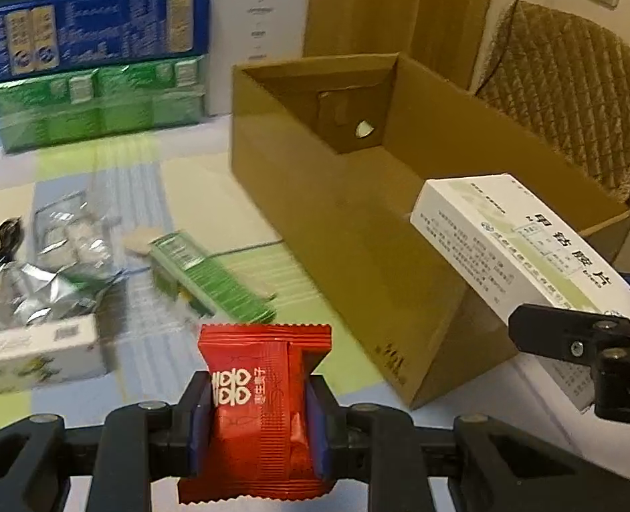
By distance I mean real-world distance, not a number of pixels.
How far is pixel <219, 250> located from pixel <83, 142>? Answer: 0.268 m
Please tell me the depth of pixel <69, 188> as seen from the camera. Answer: 0.490 m
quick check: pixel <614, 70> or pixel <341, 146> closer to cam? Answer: pixel <341, 146>
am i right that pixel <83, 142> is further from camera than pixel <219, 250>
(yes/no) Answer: yes
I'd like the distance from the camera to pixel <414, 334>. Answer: 0.315 m
